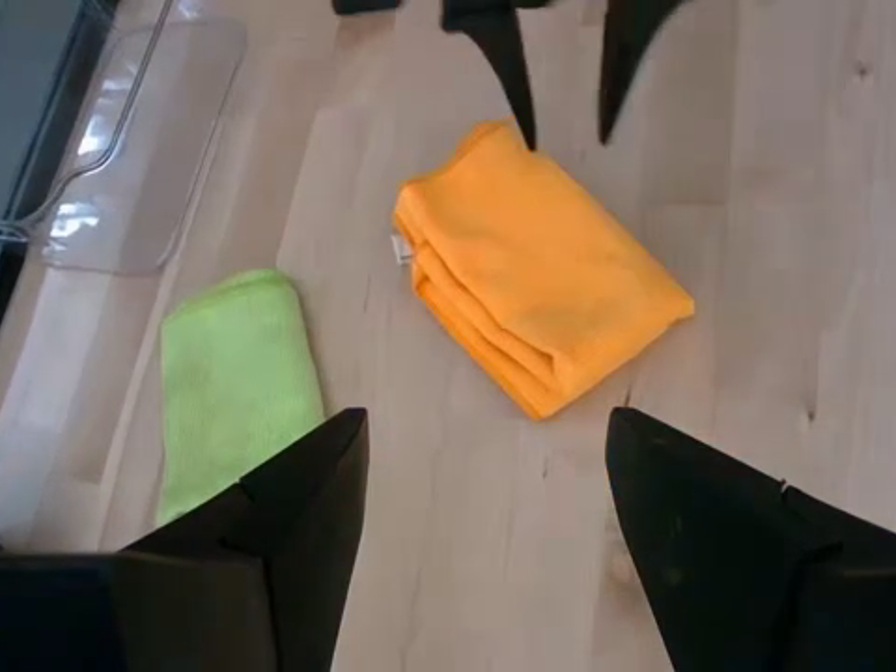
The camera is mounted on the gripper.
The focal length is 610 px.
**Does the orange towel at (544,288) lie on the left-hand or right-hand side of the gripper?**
right

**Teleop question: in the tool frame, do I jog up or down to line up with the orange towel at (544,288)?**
down

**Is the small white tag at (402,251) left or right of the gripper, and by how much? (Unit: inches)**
left 1.2

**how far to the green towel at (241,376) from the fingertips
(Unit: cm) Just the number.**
30.0

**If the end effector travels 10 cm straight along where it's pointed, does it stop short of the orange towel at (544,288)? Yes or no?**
Yes.

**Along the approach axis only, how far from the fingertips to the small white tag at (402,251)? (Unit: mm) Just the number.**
288

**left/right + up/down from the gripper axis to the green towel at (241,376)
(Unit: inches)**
left 5.1 and down 3.7

